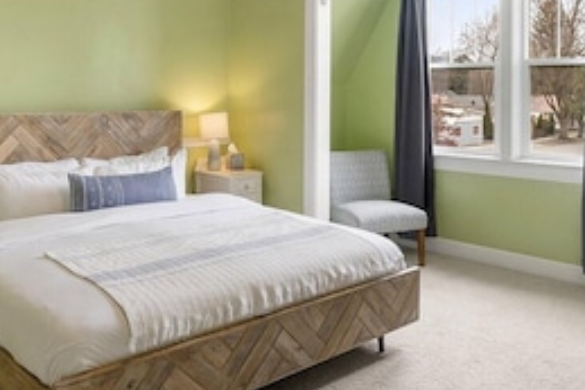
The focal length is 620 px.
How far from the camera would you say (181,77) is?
506cm

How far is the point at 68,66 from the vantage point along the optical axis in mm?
4353

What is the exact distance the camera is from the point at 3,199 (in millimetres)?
3569

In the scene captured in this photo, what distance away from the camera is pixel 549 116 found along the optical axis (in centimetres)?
486

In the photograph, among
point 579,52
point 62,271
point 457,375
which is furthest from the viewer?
point 579,52

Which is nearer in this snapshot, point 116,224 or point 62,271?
point 62,271

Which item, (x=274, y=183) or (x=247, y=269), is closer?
(x=247, y=269)

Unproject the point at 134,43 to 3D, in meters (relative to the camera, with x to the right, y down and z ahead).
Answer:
(-1.26, -1.20, 4.68)

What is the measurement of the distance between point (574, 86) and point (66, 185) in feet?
12.0

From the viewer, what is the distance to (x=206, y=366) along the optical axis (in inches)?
104

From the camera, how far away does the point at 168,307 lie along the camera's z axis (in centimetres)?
255

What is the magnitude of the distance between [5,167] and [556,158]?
394 cm

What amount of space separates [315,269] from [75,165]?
75.5 inches

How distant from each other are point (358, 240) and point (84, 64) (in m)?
2.46

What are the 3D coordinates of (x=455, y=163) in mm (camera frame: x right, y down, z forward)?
(1334, -302, 5305)

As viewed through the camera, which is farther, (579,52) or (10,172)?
(579,52)

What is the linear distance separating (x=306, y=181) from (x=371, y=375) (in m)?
1.90

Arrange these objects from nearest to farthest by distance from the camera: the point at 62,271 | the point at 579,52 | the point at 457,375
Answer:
the point at 62,271 < the point at 457,375 < the point at 579,52

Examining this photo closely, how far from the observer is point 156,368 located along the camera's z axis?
8.08 ft

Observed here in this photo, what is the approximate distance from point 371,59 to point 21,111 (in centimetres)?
310

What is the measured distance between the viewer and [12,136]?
4005 mm

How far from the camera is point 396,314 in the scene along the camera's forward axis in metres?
3.50

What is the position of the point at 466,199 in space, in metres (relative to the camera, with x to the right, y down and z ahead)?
(1.40, -0.01, 5.29)
